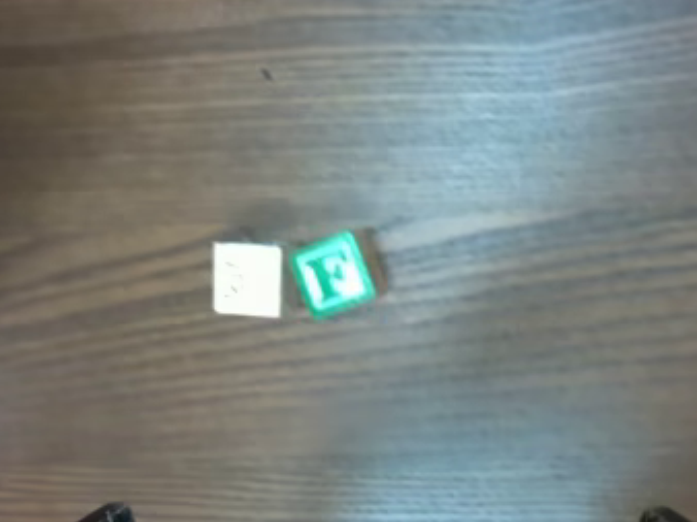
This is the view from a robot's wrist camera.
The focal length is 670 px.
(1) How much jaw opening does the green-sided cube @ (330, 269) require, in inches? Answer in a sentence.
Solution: From the image, the width of the green-sided cube @ (330, 269) is estimated at 1.1 inches.
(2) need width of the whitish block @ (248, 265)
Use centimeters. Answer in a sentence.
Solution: The span of the whitish block @ (248, 265) from edge to edge is 3.0 centimeters.
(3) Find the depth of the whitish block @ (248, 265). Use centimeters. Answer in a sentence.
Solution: The whitish block @ (248, 265) has a depth from the camera of 28.5 centimeters.
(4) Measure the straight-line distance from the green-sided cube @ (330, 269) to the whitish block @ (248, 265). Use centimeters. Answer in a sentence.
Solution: Measured point to point, the green-sided cube @ (330, 269) and the whitish block @ (248, 265) are 3.6 centimeters apart.
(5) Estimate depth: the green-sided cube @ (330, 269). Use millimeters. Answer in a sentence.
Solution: Along the camera's viewing axis, the green-sided cube @ (330, 269) is 279 millimeters out.
